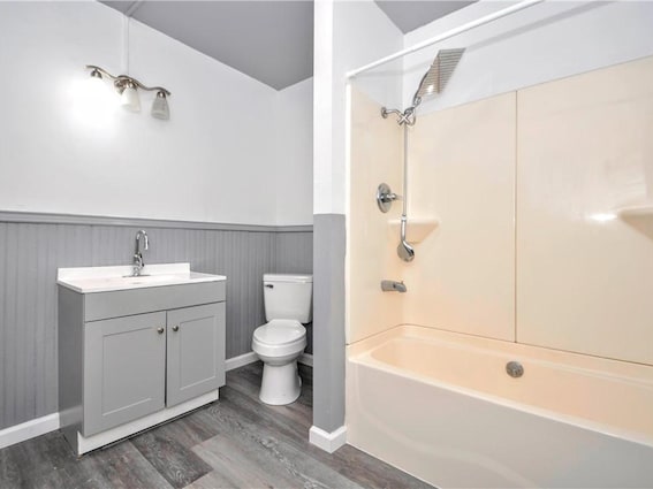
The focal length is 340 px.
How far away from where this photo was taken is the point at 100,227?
76.1 inches

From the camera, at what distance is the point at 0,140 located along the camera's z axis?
1.59m

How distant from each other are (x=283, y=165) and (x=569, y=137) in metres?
2.05

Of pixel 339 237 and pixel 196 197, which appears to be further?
pixel 196 197

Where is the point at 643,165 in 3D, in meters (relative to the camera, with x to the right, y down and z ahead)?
(1.36, -0.34, 1.51)

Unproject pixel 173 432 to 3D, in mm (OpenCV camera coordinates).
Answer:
(-807, 986, 1736)

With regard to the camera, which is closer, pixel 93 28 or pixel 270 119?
pixel 93 28

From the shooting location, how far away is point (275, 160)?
3040 mm

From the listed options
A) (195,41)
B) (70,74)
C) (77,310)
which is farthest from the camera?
(195,41)

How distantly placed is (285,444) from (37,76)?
228 centimetres

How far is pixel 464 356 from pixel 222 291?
1.45 meters

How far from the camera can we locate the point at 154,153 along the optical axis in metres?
2.20

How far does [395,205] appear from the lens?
2119 millimetres

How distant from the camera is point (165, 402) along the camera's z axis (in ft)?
5.82

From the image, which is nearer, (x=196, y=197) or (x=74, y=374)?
(x=74, y=374)

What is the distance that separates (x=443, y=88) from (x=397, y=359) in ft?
5.41

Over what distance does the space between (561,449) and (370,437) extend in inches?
30.5

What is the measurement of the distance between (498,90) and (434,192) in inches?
24.8

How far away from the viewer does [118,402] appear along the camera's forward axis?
62.7 inches

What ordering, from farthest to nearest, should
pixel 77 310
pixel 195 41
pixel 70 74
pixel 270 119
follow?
1. pixel 270 119
2. pixel 195 41
3. pixel 70 74
4. pixel 77 310

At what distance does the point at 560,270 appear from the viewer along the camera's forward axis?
170cm

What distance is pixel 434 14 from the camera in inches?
82.0

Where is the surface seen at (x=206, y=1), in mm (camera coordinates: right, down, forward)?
(-711, -1437, 1962)
